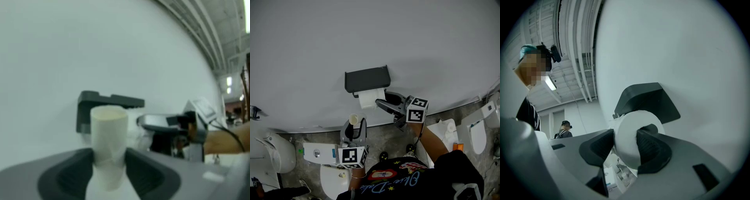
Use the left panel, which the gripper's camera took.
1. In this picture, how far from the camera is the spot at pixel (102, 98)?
~19 cm
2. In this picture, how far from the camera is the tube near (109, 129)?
~8 cm
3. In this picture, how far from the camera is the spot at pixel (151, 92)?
~43 cm
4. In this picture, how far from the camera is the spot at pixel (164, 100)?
~48 cm
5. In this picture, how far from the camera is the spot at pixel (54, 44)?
~22 cm
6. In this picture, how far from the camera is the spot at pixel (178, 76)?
~64 cm
